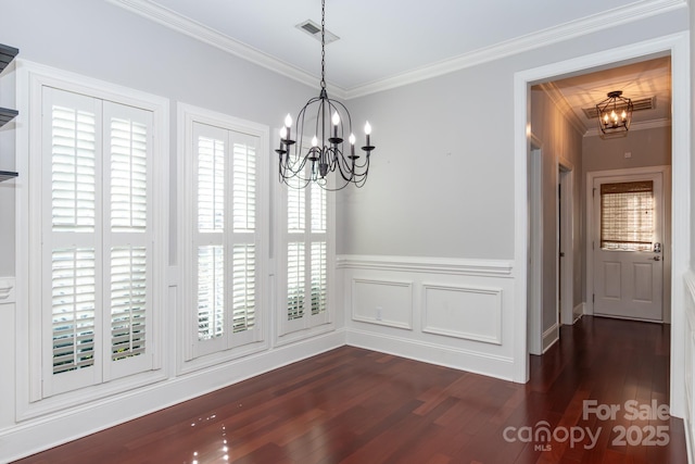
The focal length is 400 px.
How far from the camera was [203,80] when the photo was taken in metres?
3.25

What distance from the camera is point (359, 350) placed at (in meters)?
4.43

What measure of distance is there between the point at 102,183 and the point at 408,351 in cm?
311

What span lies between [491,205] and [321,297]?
6.47ft

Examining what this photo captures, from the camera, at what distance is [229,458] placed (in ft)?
7.54

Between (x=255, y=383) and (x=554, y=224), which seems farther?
(x=554, y=224)

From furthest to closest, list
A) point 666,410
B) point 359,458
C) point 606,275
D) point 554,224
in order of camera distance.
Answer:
point 606,275, point 554,224, point 666,410, point 359,458

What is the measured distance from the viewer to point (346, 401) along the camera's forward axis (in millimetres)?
3082

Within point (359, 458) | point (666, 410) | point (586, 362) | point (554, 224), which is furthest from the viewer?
point (554, 224)

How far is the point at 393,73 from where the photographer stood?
4.13 metres

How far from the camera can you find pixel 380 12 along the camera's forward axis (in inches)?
117

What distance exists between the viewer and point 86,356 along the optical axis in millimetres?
2564

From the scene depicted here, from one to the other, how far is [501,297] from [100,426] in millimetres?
3196

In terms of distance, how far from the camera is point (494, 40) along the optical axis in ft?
11.3

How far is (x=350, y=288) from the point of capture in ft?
15.3

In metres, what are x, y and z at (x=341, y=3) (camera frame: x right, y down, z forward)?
(-0.04, -1.61, 2.85)

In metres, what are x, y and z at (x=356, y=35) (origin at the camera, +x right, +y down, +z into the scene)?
(0.08, -1.62, 3.33)

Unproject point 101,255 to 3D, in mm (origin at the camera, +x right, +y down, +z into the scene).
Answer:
(-1598, 155, 2625)

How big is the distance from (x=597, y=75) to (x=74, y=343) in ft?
17.0

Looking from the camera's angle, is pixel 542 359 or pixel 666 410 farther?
pixel 542 359

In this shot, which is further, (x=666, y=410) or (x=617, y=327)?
(x=617, y=327)

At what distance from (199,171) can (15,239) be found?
1.26m

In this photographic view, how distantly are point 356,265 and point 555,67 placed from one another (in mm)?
2690
